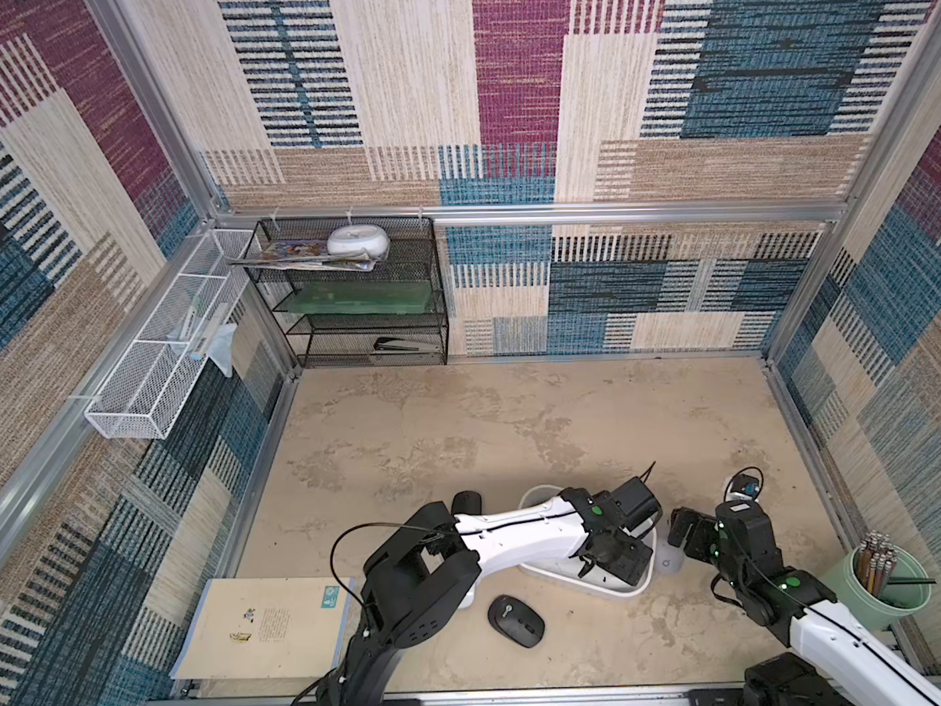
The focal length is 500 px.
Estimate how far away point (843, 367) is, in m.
1.016
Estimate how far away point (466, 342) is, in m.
1.222
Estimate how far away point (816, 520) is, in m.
0.967
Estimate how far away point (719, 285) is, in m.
1.121
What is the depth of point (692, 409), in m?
1.131
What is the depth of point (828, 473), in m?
1.070
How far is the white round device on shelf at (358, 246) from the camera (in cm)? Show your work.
Opposite edges: (328, 246), (389, 246)
Real size ≈ 10.8 cm
Size in pixels = 389 - 328 = 61 px
Depth = focal length · real size / size in pixels = 500 · 10.8 / 61 = 88.5 cm
